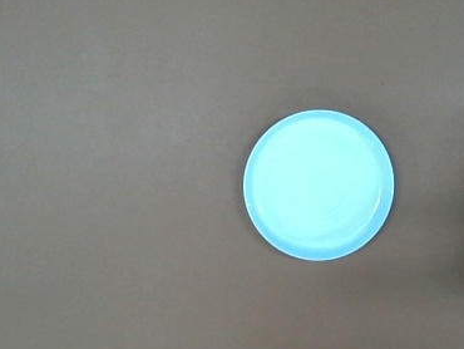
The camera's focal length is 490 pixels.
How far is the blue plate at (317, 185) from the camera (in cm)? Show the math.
Actual size ≈ 18.6 cm
Edge pixels: (319, 109), (319, 260)
Size in the image = 260 - 109 = 151 px
Depth = focal length * actual size / size in the image = 490 * 18.6 / 151 = 60.4 cm
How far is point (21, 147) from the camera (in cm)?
61.6
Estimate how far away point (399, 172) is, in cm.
61.5
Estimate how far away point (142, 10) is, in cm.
58.9
